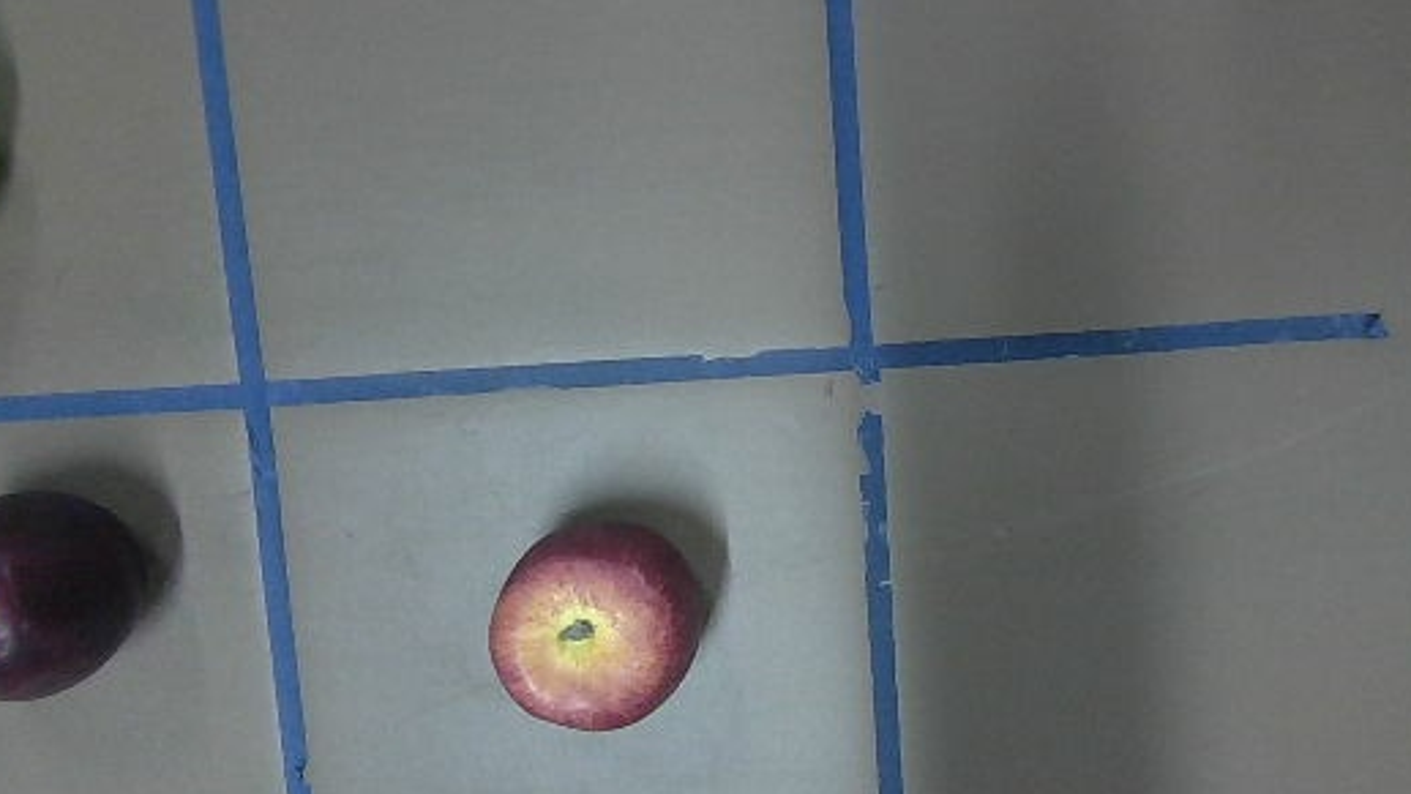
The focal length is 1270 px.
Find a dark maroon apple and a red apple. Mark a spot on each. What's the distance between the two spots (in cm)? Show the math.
Dark maroon apple: at (47, 590), depth ≈ 45.0 cm
Red apple: at (593, 626), depth ≈ 44.9 cm
Gap in the image plane ≈ 19.5 cm
Depth gap = 45.0 - 44.9 = 0.1 cm
Total distance = √(gap in the image plane² + depth gap²) = √(19.5² + 0.1²) = 19.5 cm
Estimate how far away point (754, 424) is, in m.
0.500
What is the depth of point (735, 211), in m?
0.490
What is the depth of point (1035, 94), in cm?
48.5
